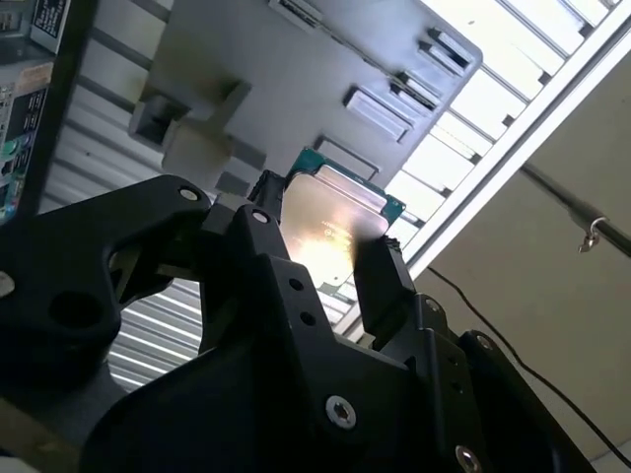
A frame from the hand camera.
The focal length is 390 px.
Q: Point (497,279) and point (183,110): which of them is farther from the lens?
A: point (497,279)
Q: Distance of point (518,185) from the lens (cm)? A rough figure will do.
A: 126 cm
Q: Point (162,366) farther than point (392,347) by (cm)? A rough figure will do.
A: 38 cm
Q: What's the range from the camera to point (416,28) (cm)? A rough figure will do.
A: 29 cm
